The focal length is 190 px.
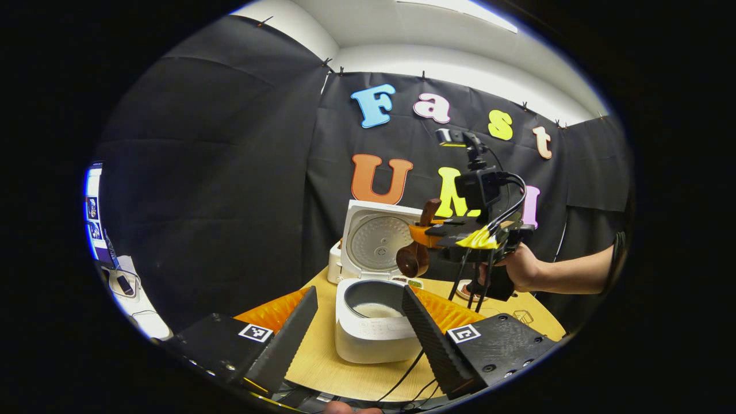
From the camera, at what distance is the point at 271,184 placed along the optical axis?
2.391 ft

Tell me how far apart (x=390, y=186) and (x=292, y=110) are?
66.9cm

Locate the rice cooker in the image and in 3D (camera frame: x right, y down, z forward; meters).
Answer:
(374, 333), at (0.010, 0.220, 0.229)

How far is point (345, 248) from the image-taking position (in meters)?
0.46

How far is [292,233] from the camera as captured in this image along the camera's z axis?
2.894 feet

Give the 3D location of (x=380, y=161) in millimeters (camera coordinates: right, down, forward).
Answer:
(67, -284, 912)

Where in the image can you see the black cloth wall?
(229, 172)

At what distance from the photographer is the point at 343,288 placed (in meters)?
0.41

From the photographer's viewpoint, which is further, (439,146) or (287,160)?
(439,146)

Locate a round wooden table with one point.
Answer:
(322, 357)

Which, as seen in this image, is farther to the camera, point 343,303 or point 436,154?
point 436,154

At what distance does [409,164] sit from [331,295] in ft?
2.51

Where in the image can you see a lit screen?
(92,207)

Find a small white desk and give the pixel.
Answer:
(138, 311)

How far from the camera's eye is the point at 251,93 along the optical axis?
49.3cm

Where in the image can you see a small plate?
[463, 291]

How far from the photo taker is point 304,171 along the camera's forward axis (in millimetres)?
892

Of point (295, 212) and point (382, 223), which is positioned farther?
point (295, 212)

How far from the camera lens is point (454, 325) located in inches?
2.98

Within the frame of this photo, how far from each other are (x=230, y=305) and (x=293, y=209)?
0.65 metres

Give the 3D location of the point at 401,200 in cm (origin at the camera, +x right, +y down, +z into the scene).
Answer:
(16.9, -5.4, 90.9)

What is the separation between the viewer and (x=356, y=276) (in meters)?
0.62

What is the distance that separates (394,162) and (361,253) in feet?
2.02
